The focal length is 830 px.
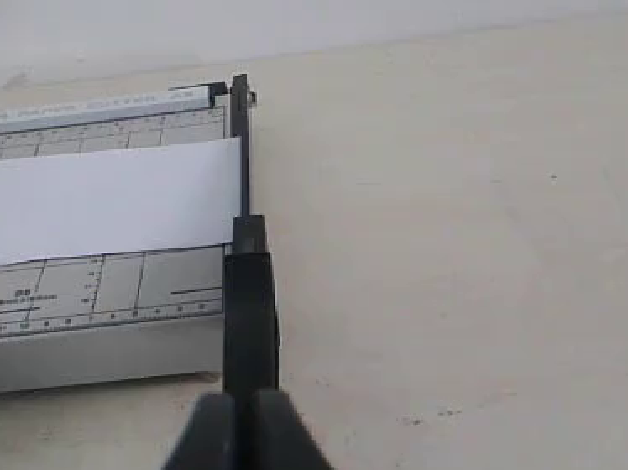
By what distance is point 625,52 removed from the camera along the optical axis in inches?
24.73

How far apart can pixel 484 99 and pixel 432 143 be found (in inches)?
2.69

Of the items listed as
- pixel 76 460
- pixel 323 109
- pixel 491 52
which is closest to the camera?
pixel 76 460

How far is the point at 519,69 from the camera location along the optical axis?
0.624 metres

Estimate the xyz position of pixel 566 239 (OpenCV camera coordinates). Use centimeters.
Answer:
(13.2, 0.2, 44.9)

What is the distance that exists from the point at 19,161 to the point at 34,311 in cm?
15.1

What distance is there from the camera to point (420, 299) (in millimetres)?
419

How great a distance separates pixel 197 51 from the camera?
682 mm

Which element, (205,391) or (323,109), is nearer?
(205,391)

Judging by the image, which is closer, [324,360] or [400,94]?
[324,360]

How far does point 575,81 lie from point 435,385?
31.6 cm

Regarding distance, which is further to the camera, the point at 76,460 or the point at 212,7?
the point at 212,7

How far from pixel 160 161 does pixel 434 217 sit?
16.1 cm

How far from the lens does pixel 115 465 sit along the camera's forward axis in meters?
0.346

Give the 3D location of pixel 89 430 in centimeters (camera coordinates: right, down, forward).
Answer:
(-10.0, 8.7, 36.3)

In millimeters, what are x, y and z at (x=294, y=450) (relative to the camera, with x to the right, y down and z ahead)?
(-2, 25, 97)

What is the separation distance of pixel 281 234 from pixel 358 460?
0.169 m

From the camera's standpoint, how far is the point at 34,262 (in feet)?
1.329

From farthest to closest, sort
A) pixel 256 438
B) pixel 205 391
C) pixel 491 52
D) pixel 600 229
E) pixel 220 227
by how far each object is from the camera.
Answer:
pixel 491 52, pixel 600 229, pixel 220 227, pixel 205 391, pixel 256 438

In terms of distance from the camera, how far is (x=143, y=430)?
1.182 feet

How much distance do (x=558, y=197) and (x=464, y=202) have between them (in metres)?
0.051

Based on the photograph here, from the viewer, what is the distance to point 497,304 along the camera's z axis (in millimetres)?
411

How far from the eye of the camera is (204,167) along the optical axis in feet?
1.527
